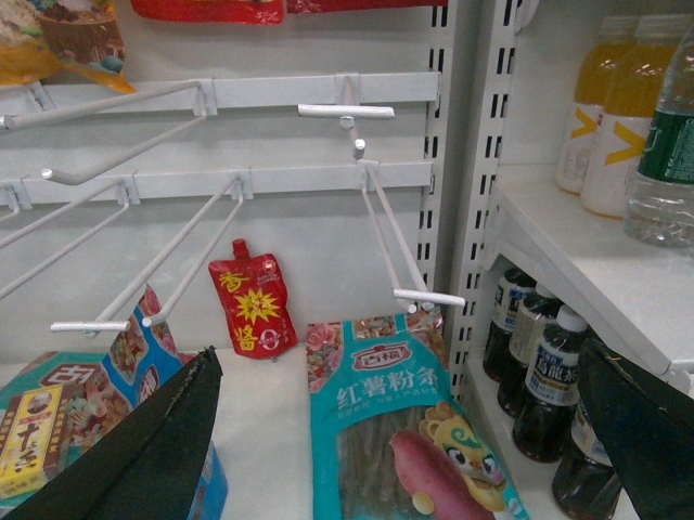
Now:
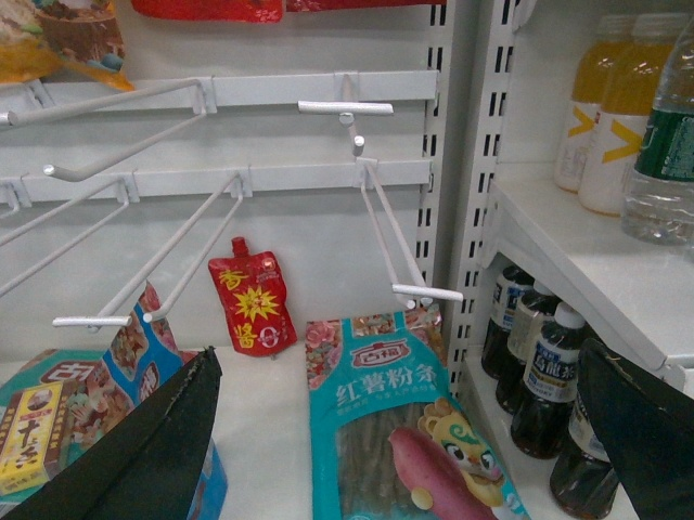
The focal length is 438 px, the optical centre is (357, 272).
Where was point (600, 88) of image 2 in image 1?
[602, 90]
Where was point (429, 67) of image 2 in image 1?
[431, 69]
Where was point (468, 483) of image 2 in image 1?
[470, 488]
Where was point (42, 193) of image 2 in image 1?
[43, 195]
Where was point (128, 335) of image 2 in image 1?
[127, 338]
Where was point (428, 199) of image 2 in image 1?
[430, 201]
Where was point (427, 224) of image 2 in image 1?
[429, 226]
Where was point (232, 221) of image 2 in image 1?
[233, 223]
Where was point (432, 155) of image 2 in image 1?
[433, 157]
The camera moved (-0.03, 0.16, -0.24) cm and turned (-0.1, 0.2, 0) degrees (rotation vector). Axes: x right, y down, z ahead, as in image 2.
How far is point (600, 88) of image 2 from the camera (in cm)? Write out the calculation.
In image 1: (602, 90)
Lens distortion: small
Without the rotation = (602, 90) rotated by (0.1, -0.2, 0) degrees = (600, 89)
Disparity in y = 89 − 88 = 1 px, too small to triangulate
Depth by eye ≈ 43.9 cm
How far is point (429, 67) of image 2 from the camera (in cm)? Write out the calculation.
In image 1: (431, 69)
Lens distortion: small
Without the rotation = (431, 69) rotated by (0.1, -0.2, 0) degrees = (429, 68)
Disparity in y = 68 − 67 = 1 px, too small to triangulate
Depth by eye ≈ 49.7 cm
